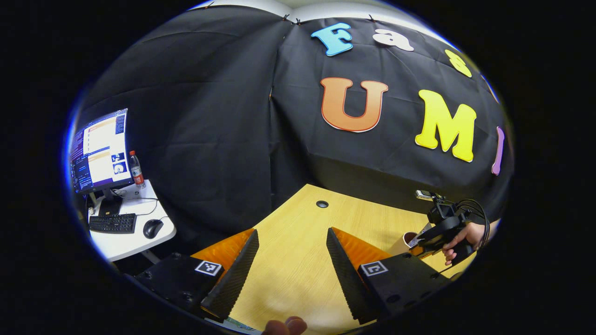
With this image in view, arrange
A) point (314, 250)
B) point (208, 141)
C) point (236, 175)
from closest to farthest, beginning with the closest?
1. point (314, 250)
2. point (208, 141)
3. point (236, 175)

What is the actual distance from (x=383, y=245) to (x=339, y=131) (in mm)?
558

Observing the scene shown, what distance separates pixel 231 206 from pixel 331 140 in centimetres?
68.8

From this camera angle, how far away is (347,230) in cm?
47.0

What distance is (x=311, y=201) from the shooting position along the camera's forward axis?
638 mm

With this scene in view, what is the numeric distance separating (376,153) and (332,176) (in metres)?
0.252

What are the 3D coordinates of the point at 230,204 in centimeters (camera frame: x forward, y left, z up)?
(78.8, 39.0, -21.7)

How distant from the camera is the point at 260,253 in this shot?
13.71 inches

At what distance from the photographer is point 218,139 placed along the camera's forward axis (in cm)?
62.9

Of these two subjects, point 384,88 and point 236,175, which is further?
point 236,175

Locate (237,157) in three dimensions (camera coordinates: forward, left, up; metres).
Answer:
(0.716, 0.307, 0.088)

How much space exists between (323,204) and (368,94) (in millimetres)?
589

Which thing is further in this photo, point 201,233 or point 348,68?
point 201,233

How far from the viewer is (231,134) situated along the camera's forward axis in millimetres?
653

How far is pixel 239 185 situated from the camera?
777 millimetres

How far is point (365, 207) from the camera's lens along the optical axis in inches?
24.32

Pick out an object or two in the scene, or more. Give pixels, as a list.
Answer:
- mouse (153, 228)
- bottle (135, 169)
- monitor (98, 151)
- side table (125, 233)
- cup (405, 241)

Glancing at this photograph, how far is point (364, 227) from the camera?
1.576 feet
